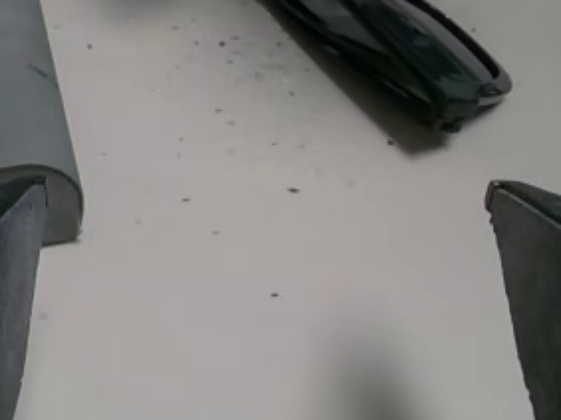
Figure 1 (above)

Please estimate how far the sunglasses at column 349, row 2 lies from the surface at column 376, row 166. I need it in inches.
~2.1 inches
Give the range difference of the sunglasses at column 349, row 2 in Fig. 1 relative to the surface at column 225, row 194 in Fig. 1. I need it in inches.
~1.3 inches
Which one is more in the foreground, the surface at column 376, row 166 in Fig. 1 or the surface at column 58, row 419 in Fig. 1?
the surface at column 58, row 419 in Fig. 1
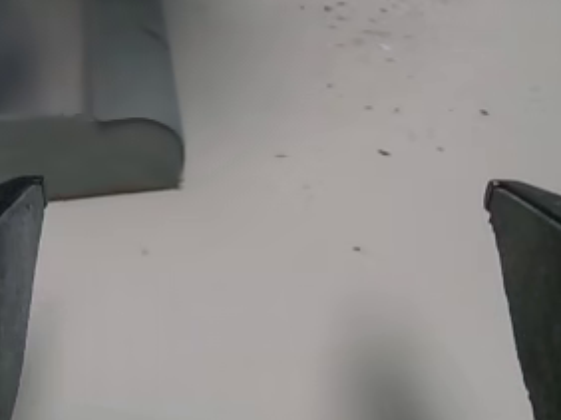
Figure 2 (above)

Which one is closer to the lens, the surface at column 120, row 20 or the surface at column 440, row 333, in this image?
the surface at column 440, row 333
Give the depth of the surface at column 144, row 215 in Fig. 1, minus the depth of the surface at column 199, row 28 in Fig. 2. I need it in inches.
-2.1 inches
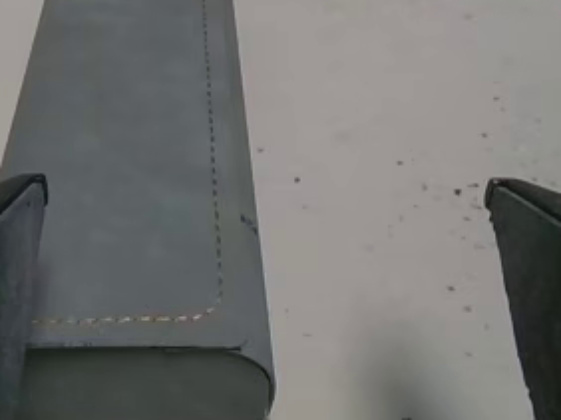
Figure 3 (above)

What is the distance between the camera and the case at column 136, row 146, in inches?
~6.7 inches
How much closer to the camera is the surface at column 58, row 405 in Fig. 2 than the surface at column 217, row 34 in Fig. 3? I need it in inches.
2.0 inches
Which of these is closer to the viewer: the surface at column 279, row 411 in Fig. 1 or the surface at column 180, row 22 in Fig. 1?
the surface at column 279, row 411 in Fig. 1
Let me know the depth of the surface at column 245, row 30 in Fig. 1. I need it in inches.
~9.4 inches
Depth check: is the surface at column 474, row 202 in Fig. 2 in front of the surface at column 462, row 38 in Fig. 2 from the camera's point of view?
yes
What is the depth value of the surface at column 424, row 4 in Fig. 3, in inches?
~10.5 inches
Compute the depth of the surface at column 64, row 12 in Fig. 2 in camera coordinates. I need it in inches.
~9.4 inches
